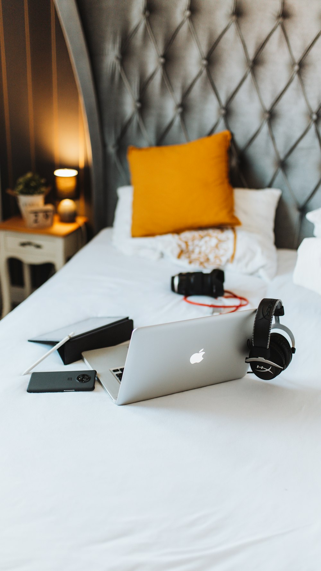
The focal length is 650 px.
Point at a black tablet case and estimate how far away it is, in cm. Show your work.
Position in the image: (95, 339)
Edge pixels: (59, 354), (133, 324)
Size in pixels = √((133 − 59)² + (354 − 324)²) = 80 px
Physical size ≈ 21.5 cm
Distance = focal length × physical size / size in pixels = 650 × 21.5 / 80 = 174.7 cm
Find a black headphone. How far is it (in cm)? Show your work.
Position in the image: (269, 342)
Edge pixels: (268, 380), (271, 299)
Size in pixels = √((271 − 268)² + (380 − 299)²) = 81 px
Physical size ≈ 19.3 cm
Distance = focal length × physical size / size in pixels = 650 × 19.3 / 81 = 154.9 cm
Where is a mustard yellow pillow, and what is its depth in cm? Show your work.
Position in the image: (182, 187)
Edge pixels: (133, 206), (228, 168)
Size in pixels = √((228 − 133)² + (206 − 168)²) = 102 px
Physical size ≈ 40.0 cm
Distance = focal length × physical size / size in pixels = 650 × 40.0 / 102 = 254.9 cm
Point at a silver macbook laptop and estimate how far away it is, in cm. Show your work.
Position in the image: (175, 357)
Edge pixels: (98, 378), (250, 337)
Size in pixels = √((250 − 98)² + (378 − 337)²) = 157 px
Physical size ≈ 36.7 cm
Distance = focal length × physical size / size in pixels = 650 × 36.7 / 157 = 151.9 cm
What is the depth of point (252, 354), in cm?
154.9
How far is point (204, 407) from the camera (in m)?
1.519
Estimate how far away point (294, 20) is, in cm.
239.9
